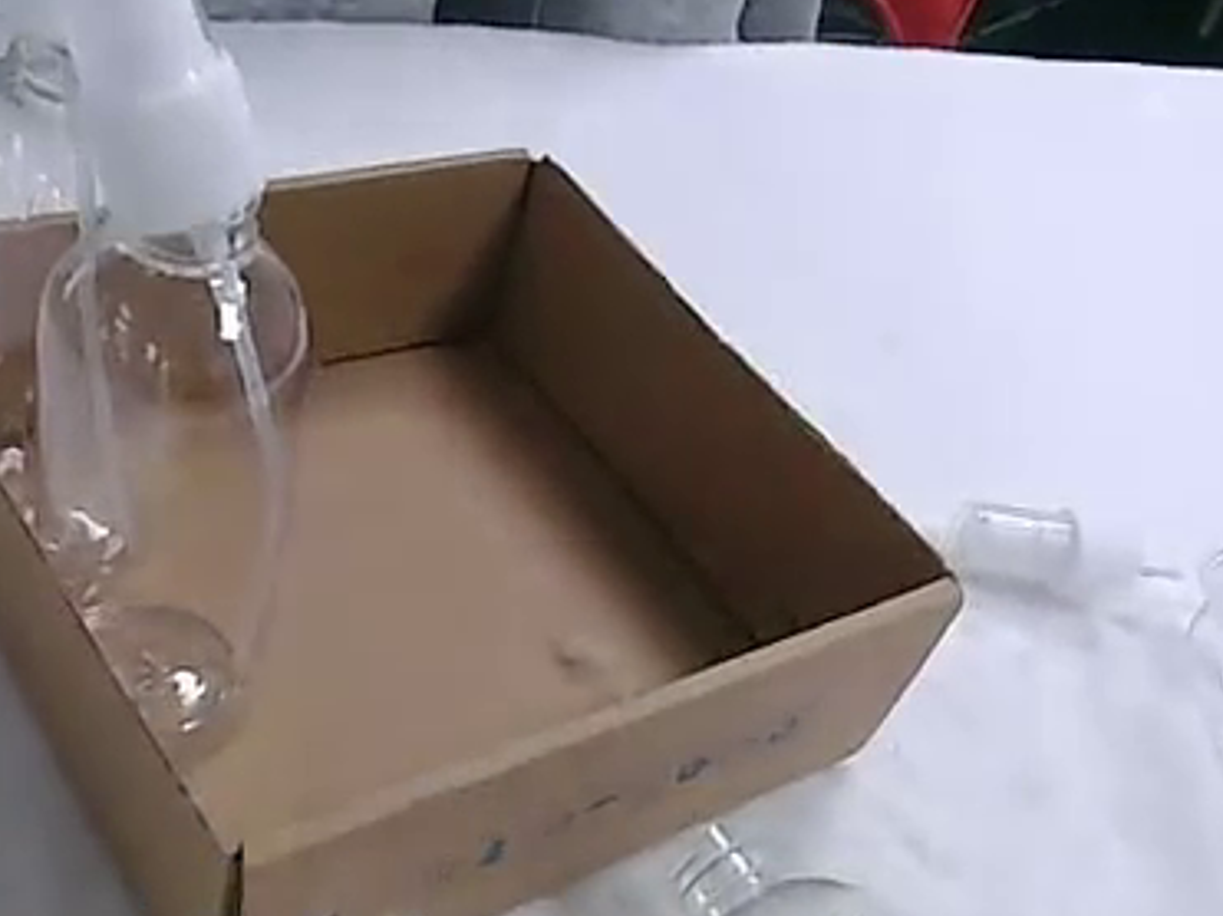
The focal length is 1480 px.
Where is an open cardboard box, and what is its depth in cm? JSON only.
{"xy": [819, 561], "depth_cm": 32.3}
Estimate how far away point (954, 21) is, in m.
1.675
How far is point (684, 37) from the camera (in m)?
0.555
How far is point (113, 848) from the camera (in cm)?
27.6
